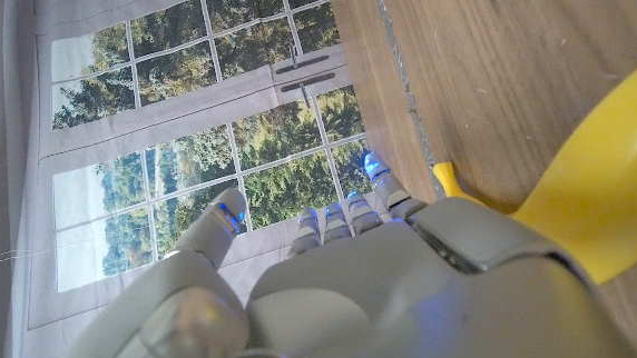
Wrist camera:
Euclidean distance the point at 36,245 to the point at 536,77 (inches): 31.9
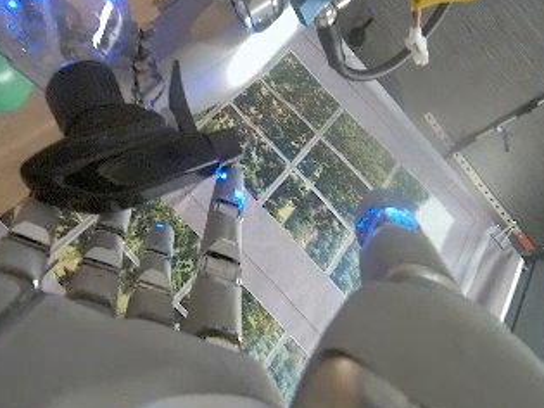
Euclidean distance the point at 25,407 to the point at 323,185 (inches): 42.1
